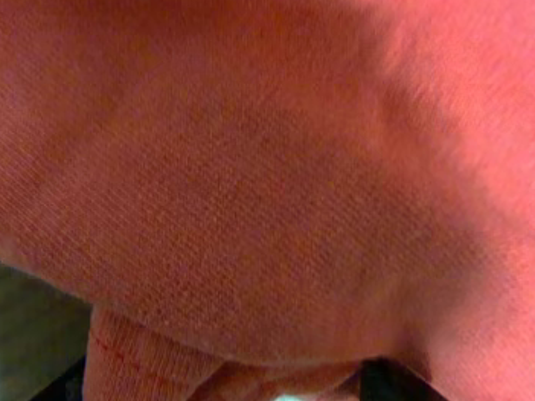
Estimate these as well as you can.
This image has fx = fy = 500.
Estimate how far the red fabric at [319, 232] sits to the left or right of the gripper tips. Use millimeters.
Right: 13 mm.
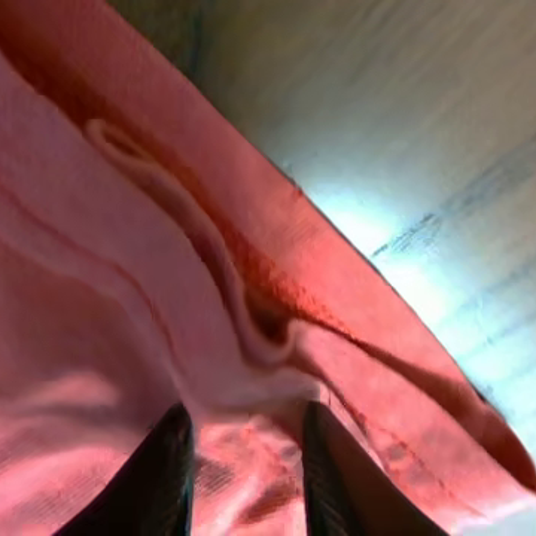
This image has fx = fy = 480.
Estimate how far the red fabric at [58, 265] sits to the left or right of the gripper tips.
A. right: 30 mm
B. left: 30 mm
B
